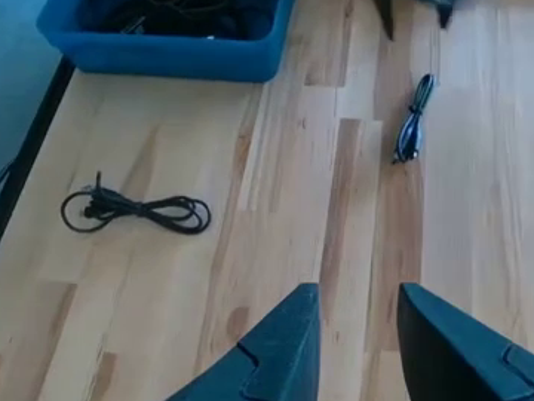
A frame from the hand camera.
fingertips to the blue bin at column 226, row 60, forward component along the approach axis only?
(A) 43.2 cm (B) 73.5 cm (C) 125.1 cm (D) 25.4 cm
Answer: A
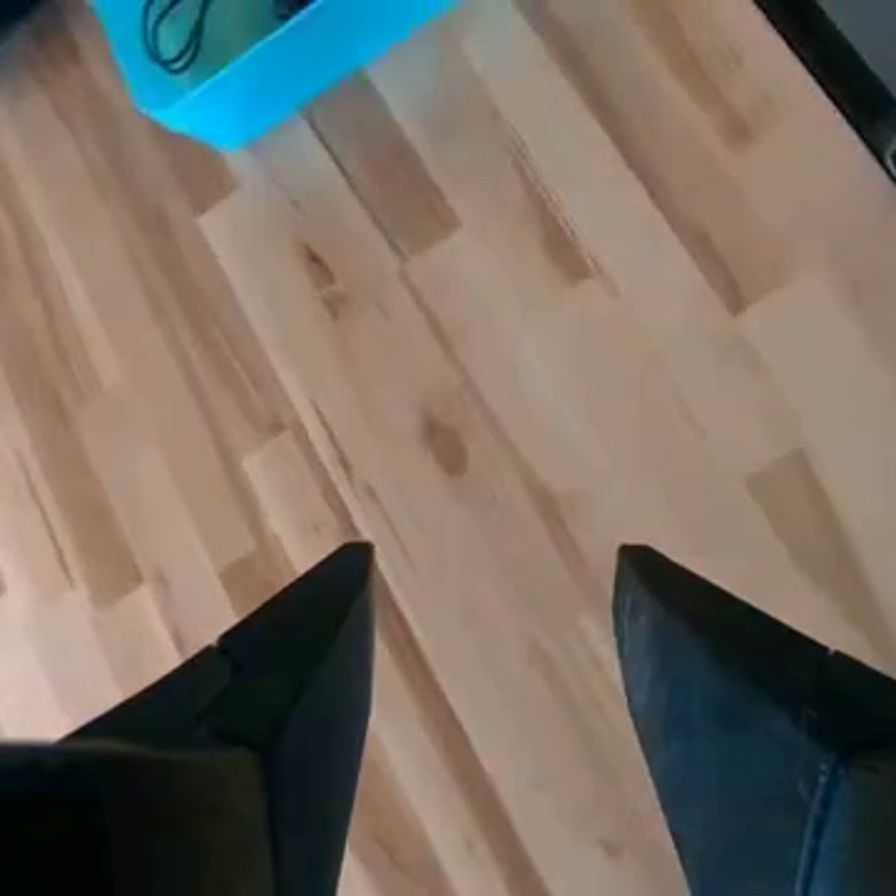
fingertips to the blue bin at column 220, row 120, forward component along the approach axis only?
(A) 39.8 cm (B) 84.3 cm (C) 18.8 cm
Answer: A
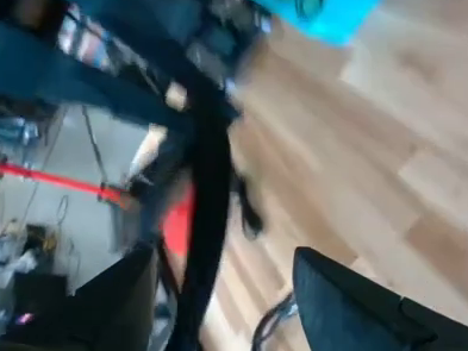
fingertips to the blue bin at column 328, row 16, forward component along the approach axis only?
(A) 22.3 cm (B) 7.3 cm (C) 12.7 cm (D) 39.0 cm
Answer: D
